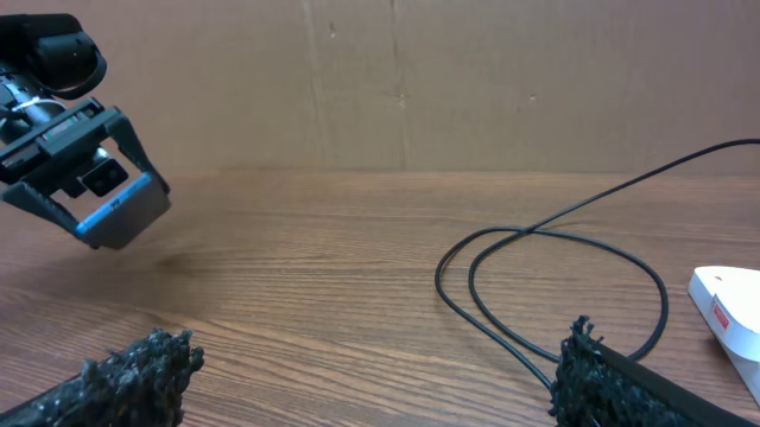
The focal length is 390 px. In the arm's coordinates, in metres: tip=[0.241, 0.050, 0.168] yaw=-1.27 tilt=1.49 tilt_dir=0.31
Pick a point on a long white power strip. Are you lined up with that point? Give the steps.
Long white power strip: at (719, 298)
Spot straight below the gripper: below the picture
Error right in the picture ≈ 0.229 m
Error up in the picture ≈ 0.140 m
Picture right, in the arm's axes = (cos(yaw), sin(yaw)) = (cos(-1.27), sin(-1.27)) = (0.296, -0.955)
Picture up, in the arm's axes = (-sin(yaw), cos(yaw)) = (0.955, 0.296)
Move = error right × picture right + error up × picture up = 0.229 × (0.296, -0.955) + 0.140 × (0.955, 0.296) = (0.201, -0.177) m
New position = tip + move = (0.241, 0.050) + (0.201, -0.177) = (0.442, -0.127) m
Length of the move = √(0.201² + (-0.177)²) = 0.268 m
Lined up (within 0.02 m)? 0.268 ≥ 0.02, so no
